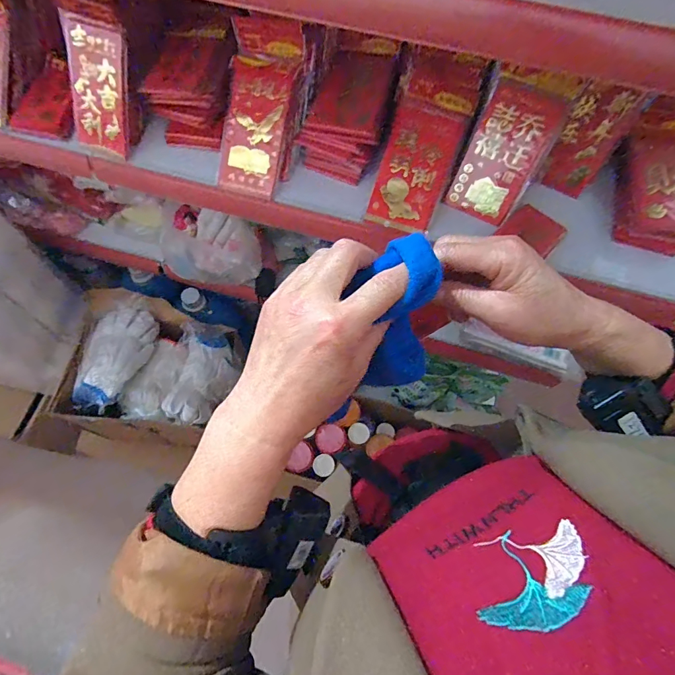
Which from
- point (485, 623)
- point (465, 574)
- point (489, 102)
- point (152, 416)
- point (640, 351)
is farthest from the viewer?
point (152, 416)

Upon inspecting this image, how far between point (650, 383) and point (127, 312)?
35.97 inches

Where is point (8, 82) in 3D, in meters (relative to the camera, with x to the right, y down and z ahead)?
(-0.495, -0.384, 0.625)

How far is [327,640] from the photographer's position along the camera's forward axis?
0.196m

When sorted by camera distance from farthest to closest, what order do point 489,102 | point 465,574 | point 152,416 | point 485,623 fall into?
point 152,416 > point 489,102 > point 465,574 > point 485,623

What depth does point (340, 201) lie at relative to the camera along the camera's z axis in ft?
1.976

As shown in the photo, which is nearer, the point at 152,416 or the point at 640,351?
the point at 640,351

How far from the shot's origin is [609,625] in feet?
0.603

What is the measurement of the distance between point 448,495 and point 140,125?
2.146ft

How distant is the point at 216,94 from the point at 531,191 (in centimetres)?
49.8

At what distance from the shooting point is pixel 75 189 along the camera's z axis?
2.826 feet

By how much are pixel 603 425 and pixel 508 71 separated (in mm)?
463

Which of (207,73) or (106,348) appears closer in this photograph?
(207,73)

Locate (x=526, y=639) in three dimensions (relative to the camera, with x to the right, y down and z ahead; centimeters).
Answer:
(8.7, 13.9, 19.1)

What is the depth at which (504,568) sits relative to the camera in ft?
0.745

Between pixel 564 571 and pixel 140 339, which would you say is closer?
pixel 564 571

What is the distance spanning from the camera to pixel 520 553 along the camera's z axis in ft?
0.758

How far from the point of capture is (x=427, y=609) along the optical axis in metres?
0.218

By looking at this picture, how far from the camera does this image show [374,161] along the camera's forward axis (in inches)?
23.01

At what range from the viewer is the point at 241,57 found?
0.581 m

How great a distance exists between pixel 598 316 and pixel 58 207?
3.337ft

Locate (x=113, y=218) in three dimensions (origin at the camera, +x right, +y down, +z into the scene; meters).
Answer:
(-0.491, -0.261, 0.909)

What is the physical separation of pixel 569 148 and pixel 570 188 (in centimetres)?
5.6
